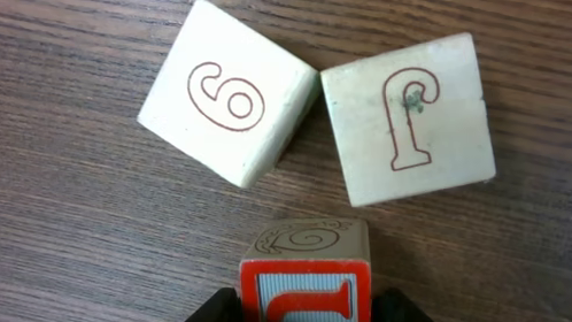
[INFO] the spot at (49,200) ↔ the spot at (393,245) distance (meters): 0.113
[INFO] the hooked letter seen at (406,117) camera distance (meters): 0.073
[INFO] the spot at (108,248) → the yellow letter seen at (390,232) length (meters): No yellow letter in view.
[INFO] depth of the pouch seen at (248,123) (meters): Pouch not found.
